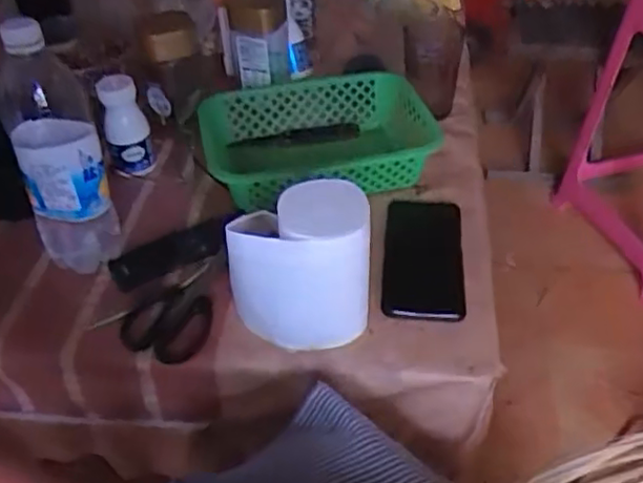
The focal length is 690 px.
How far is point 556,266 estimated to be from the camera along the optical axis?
4.014ft

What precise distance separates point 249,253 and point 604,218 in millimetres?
1053

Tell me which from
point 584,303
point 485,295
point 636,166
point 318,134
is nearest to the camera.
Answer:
point 485,295

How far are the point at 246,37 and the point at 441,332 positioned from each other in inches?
17.04

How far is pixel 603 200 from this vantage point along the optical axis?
1376mm

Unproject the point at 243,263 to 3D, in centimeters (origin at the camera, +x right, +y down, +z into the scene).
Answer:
(-6.2, 1.7, 55.2)

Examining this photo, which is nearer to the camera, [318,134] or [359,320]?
[359,320]

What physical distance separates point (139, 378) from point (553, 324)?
81.5cm

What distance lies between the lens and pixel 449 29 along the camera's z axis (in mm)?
825

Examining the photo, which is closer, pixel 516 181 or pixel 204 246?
pixel 204 246

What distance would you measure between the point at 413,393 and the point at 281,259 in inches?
6.60

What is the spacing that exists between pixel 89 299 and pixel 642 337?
92.7cm

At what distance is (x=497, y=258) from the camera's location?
1.271 meters

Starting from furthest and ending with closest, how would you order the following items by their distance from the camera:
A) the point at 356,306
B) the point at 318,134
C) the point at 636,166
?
1. the point at 636,166
2. the point at 318,134
3. the point at 356,306

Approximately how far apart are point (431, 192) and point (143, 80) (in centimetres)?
35.3

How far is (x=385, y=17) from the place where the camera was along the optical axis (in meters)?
0.943

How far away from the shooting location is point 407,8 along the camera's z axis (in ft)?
3.052

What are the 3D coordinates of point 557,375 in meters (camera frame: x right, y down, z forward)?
(0.406, 0.231, 1.184)

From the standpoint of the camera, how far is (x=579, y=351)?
3.880 feet

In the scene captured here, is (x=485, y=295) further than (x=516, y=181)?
No

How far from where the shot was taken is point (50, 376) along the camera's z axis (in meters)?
0.616

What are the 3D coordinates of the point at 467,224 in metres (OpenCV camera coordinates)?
(0.155, -0.018, 0.732)

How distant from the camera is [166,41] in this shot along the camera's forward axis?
2.492ft
